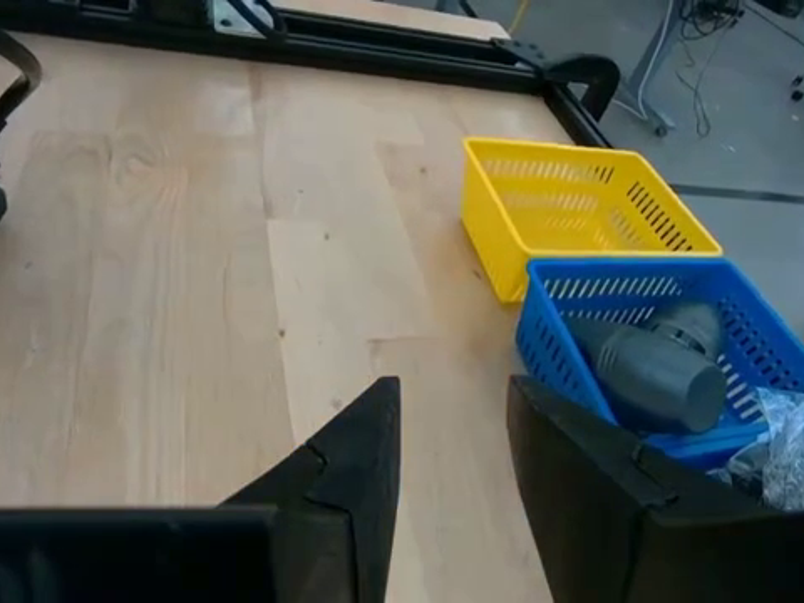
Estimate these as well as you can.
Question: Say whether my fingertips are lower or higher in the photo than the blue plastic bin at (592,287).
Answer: lower

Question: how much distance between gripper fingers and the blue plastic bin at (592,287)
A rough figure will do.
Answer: 23 cm

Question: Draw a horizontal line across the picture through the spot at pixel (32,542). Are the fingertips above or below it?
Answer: above

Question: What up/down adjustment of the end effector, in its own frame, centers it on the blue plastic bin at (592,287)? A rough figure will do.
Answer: 5 cm down

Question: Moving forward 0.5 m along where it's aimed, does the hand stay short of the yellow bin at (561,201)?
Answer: no

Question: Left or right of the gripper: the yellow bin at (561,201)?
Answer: right

